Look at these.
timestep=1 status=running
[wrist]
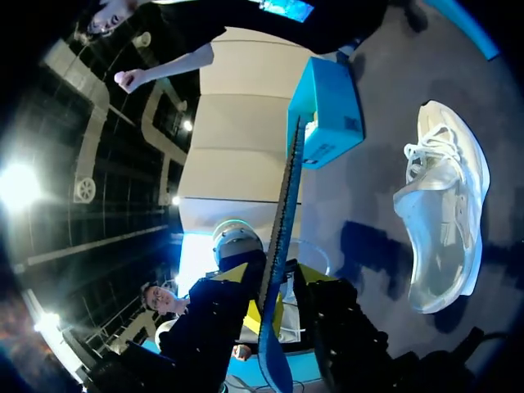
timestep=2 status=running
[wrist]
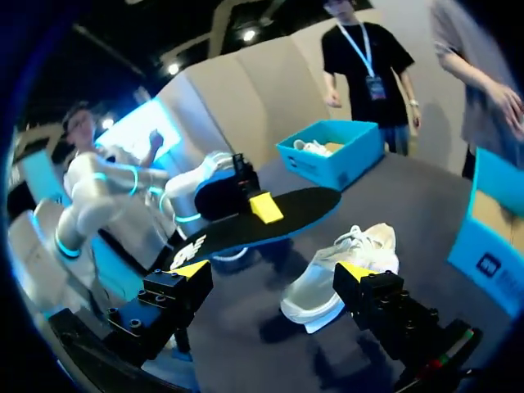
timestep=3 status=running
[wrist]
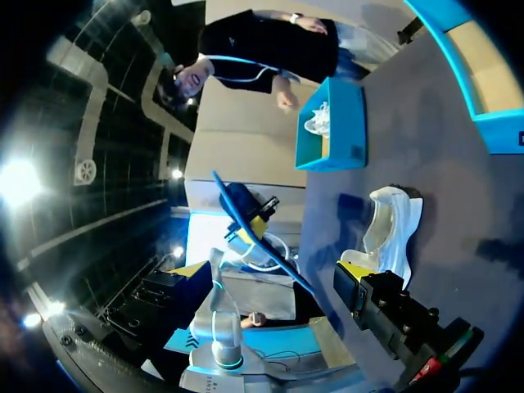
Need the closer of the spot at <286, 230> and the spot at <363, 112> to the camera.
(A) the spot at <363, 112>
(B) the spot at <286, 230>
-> A
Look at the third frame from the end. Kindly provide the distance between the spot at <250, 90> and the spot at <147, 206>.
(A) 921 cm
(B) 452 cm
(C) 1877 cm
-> B
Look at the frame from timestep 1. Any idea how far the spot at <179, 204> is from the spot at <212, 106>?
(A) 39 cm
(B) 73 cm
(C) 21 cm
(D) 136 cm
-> D
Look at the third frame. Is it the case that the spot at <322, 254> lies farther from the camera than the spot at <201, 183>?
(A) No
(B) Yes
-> A
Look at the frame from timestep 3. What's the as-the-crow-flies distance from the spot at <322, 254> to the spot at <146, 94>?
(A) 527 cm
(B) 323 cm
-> A
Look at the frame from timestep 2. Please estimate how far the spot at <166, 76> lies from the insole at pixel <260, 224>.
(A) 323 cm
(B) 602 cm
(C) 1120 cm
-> B
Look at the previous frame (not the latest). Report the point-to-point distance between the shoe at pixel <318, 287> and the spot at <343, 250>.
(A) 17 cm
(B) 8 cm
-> B
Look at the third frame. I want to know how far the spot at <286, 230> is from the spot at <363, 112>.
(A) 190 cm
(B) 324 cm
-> A
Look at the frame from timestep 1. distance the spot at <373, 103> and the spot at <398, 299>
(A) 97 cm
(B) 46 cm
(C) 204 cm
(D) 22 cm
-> B
